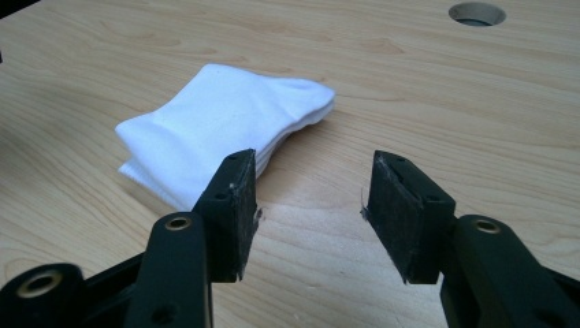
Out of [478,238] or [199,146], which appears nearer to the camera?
[478,238]

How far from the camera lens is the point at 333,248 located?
0.511 ft

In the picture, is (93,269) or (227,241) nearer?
(227,241)

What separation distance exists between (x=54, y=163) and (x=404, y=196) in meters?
0.248

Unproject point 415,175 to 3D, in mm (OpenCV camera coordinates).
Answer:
(32, 3, 76)

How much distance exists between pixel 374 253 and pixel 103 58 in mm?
324

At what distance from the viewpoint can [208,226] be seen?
73mm

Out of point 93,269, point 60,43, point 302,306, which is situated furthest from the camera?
point 60,43

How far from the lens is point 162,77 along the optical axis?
0.895ft

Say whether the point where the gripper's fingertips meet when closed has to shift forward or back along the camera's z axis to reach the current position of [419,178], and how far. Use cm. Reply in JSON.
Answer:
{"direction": "back", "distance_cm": 3.8}

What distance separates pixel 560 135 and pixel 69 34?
1.585ft

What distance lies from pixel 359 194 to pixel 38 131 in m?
0.259

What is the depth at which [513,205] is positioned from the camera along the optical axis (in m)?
0.160

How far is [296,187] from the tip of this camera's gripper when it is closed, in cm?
7.0

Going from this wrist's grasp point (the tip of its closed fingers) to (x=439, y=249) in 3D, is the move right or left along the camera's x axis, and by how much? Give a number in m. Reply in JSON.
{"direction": "right", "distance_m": 0.027}

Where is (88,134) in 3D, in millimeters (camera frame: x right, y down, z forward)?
(-159, -23, 234)

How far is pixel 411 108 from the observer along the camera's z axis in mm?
215

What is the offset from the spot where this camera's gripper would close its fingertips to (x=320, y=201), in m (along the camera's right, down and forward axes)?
(0.009, 0.016, 0.062)

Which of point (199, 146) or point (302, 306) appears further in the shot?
point (199, 146)

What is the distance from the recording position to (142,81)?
0.892 feet

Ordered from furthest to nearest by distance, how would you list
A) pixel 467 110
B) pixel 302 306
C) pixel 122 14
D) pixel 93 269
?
pixel 122 14, pixel 467 110, pixel 93 269, pixel 302 306

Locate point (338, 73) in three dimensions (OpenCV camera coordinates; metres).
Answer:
(0.041, -0.076, 0.250)

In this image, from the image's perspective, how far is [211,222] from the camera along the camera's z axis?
0.240ft

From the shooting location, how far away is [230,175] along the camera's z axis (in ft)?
0.273

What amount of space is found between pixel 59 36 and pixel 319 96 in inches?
13.89

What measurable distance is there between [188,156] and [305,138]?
0.080 meters

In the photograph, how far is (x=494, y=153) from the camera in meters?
0.183
